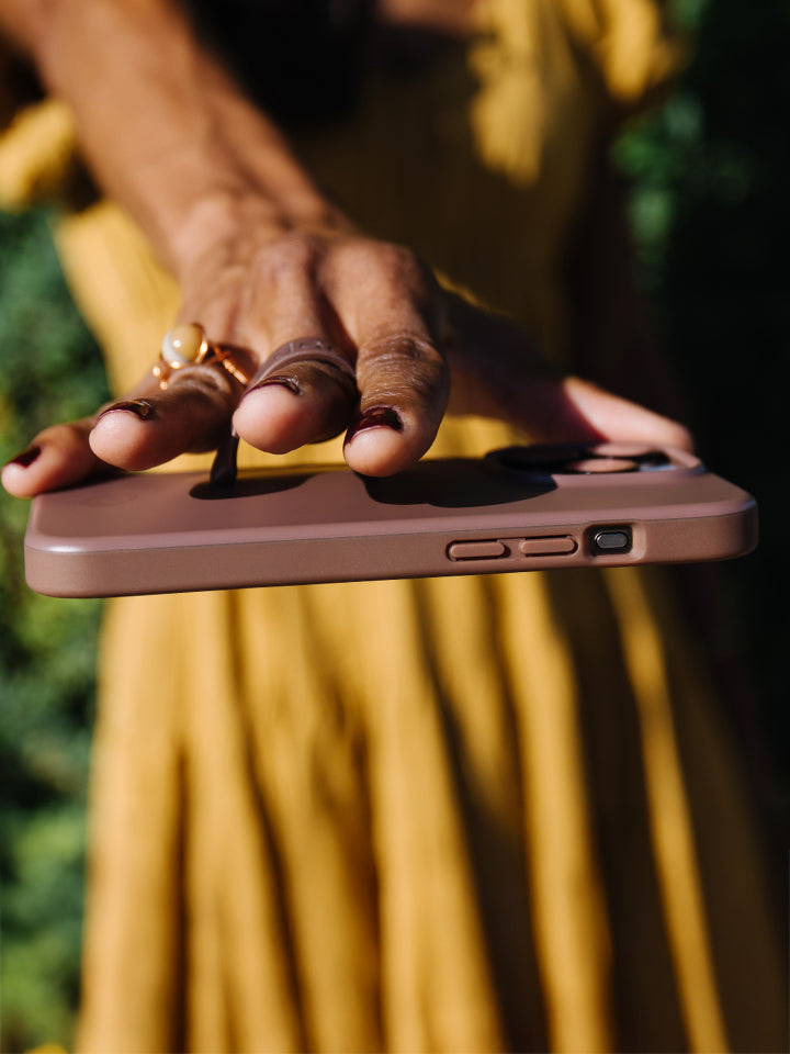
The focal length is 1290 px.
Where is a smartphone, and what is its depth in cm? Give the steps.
Pixel: (387, 520)
Edge pixels: (25, 542), (755, 504)
Apparent size = √((755 - 25)² + (542 - 504)²) = 731 px
True size ≈ 15.7 cm
Distance from the camera = focal length · true size / apparent size = 1290 · 15.7 / 731 = 27.7 cm
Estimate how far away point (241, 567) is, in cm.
26.3
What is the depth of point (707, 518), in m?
0.280
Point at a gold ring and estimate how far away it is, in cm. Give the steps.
Pixel: (192, 354)
Edge pixels: (160, 350), (246, 373)
Apparent size = √((246 - 160)² + (373 - 350)²) = 89 px
True size ≈ 1.9 cm
Distance from the camera = focal length · true size / apparent size = 1290 · 1.9 / 89 = 27.5 cm
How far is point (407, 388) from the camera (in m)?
0.257
